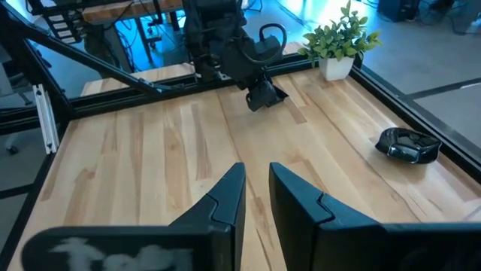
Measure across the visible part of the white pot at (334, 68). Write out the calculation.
True size: about 7.1 cm
Edges: (320, 69), (350, 68)
Size in the image = sqrt((350 - 320)^2 + (69 - 68)^2) = 30 px
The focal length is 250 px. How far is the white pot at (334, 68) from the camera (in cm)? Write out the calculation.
Distance from the camera = focal length * true size / size in the image = 250 * 7.1 / 30 = 59.2 cm
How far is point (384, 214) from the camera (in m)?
0.363
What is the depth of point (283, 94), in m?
0.585
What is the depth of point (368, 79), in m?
0.596
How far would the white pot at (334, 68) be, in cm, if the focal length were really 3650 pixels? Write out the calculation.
Distance from the camera = focal length * true size / size in the image = 3650 * 7.1 / 30 = 863.8 cm
